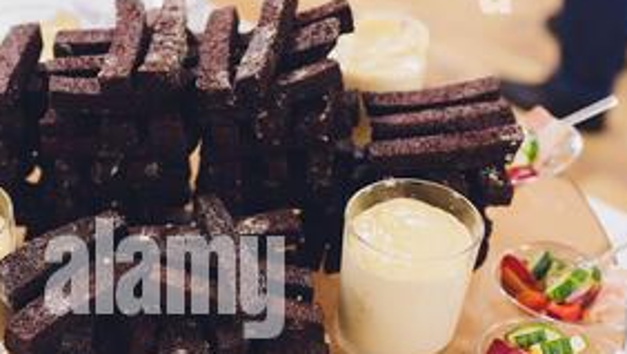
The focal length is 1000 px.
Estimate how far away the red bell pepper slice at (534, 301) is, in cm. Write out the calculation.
Edge pixels: (516, 295), (546, 308)
Actual size: about 2.0 cm
Size in pixels = sqrt((546 - 516)^2 + (308 - 295)^2) = 33 px
Distance = focal length * actual size / size in pixels = 1000 * 2.0 / 33 = 60.6 cm
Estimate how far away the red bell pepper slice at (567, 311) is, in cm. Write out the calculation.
Edge pixels: (548, 312), (585, 312)
Actual size: about 2.3 cm
Size in pixels = 585 - 548 = 37 px
Distance = focal length * actual size / size in pixels = 1000 * 2.3 / 37 = 62.2 cm
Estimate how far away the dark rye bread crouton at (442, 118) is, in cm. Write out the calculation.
Edge pixels: (371, 128), (513, 112)
Actual size: about 8.6 cm
Size in pixels = sqrt((513 - 371)^2 + (128 - 112)^2) = 143 px
Distance = focal length * actual size / size in pixels = 1000 * 8.6 / 143 = 60.1 cm
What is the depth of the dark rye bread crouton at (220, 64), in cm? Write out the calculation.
Edge pixels: (220, 7), (213, 110)
Actual size: about 5.8 cm
Size in pixels = sqrt((220 - 213)^2 + (110 - 7)^2) = 103 px
Distance = focal length * actual size / size in pixels = 1000 * 5.8 / 103 = 56.3 cm
